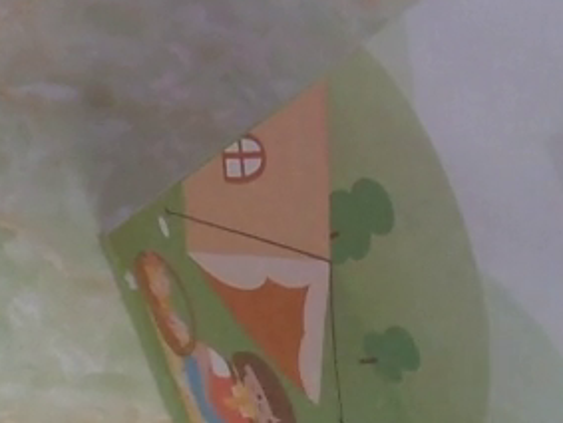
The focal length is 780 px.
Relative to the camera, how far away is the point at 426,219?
150 mm

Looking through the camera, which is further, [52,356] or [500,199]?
[52,356]

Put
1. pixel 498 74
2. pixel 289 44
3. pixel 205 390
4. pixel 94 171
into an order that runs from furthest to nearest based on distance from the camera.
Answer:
pixel 289 44, pixel 94 171, pixel 205 390, pixel 498 74

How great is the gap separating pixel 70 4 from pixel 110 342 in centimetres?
14.6

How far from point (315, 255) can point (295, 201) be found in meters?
0.01

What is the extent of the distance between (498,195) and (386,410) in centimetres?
6.8

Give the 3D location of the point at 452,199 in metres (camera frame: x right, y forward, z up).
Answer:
(0.029, 0.142, 0.002)

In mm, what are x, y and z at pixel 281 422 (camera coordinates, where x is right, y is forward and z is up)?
(-1, 230, -61)

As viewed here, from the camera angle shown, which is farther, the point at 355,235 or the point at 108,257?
the point at 108,257

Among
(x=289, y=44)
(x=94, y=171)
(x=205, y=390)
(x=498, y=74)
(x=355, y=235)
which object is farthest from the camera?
(x=289, y=44)

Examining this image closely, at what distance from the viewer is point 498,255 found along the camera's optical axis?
0.452 feet

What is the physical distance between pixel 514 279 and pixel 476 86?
3.3cm

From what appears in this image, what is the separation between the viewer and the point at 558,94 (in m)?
0.12

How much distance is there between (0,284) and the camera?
0.29 metres

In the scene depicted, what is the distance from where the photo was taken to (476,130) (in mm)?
133

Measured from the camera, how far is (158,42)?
34.4cm

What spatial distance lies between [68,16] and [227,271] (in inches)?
6.38

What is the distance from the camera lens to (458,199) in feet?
0.46

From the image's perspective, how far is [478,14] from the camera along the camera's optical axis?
0.13 m

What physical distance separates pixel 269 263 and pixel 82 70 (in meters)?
0.16

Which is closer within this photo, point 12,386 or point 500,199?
point 500,199

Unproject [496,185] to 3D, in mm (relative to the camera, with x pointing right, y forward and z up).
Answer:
(35, 133, 4)

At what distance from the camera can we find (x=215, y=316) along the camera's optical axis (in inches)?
9.61
